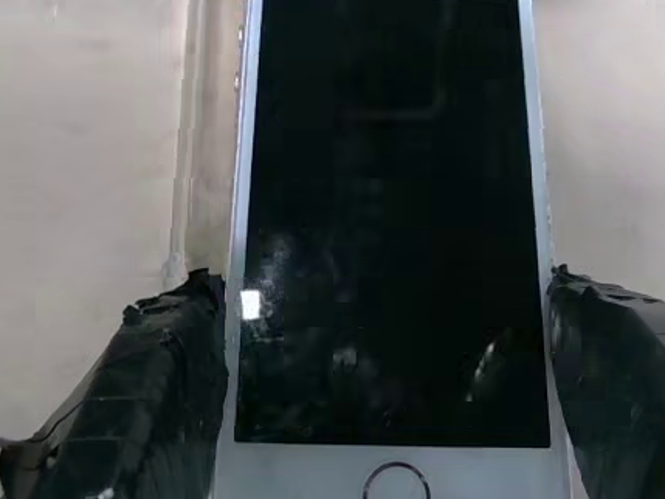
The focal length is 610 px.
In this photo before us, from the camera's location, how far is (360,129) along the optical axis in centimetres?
10.8

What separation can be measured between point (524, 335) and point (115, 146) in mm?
82

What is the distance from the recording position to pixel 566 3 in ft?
0.460

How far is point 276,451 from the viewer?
0.303 feet

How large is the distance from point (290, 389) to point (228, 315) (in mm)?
15

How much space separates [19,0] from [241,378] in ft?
0.297

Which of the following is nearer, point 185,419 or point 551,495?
point 185,419

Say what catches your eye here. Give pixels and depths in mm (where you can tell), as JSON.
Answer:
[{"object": "white smartphone", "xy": [391, 214], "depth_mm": 104}, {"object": "clear plastic phone case", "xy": [191, 82]}]

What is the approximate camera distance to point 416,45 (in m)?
0.113

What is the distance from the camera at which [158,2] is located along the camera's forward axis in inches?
4.93

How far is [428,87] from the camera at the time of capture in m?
0.111

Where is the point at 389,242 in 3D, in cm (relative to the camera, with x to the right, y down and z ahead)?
(1.0, -0.1, 10.3)

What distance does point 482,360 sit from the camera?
9.8 centimetres

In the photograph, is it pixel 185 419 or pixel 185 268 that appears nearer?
pixel 185 419

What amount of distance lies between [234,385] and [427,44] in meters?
0.070

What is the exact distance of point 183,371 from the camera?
0.240ft

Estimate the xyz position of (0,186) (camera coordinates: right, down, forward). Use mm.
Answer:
(-62, -12, 113)
